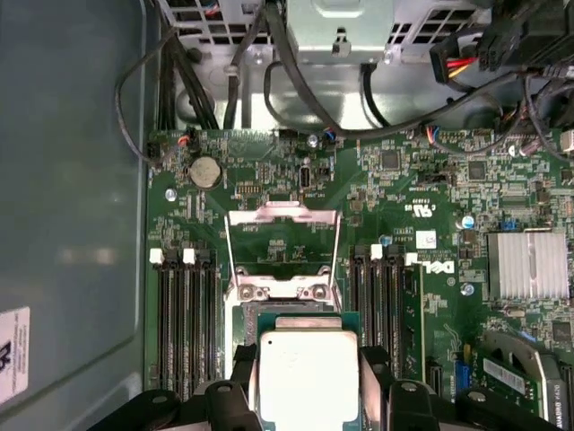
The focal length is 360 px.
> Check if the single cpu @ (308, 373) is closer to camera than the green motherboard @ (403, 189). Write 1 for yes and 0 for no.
1
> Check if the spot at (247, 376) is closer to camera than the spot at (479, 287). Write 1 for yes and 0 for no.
1
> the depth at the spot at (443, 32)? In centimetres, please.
23.4 cm
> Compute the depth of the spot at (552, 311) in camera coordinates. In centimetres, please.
23.0 cm
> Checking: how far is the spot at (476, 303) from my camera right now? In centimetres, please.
23.0 cm
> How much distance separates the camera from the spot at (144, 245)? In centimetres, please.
23.4 cm
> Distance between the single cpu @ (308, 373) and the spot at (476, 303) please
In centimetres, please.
14.3 cm
